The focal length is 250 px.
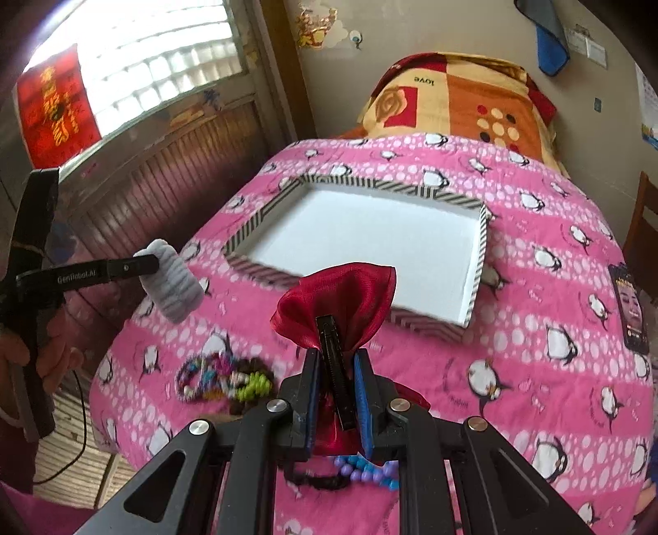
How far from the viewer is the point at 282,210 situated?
0.422 metres

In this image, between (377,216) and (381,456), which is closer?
(381,456)

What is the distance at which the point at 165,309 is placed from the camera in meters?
0.205

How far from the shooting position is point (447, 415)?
190 millimetres

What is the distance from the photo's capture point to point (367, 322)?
4.83 inches

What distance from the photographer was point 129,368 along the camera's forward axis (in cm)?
27.3

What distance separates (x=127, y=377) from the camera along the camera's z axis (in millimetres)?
265

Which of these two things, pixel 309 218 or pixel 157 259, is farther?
pixel 309 218

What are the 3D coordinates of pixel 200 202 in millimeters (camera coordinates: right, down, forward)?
(-342, -232, 570)

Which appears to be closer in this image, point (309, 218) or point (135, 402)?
point (135, 402)

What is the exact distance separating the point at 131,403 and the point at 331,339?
0.326 meters

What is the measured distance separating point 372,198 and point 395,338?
0.841 feet

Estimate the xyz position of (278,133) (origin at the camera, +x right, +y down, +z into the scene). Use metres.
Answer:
(-0.182, -0.544, 0.739)

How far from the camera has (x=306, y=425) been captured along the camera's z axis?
7.2 cm

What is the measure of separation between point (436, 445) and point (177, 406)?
0.939 ft

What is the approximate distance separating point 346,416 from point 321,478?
118 mm

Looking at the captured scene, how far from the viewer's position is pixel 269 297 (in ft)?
1.023

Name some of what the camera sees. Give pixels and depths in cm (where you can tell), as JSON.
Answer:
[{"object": "phone", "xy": [629, 313]}, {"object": "red bow hair clip", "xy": [341, 296], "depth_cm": 12.5}]
